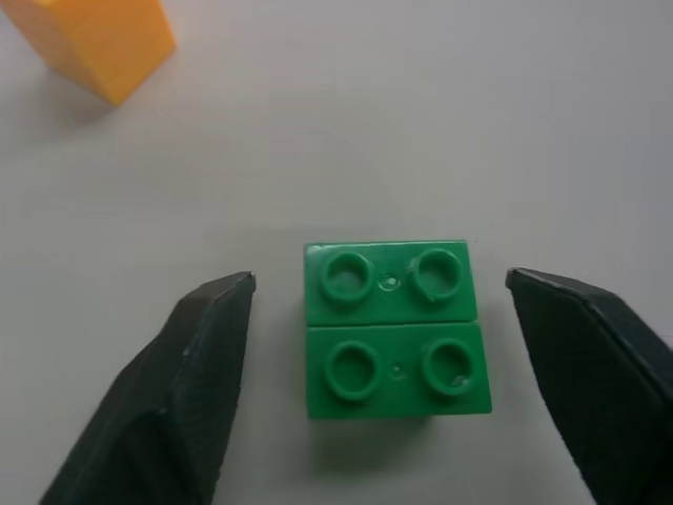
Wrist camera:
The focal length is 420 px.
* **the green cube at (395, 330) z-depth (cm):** 8.6
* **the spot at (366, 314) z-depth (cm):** 8.7
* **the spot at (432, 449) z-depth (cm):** 9.7
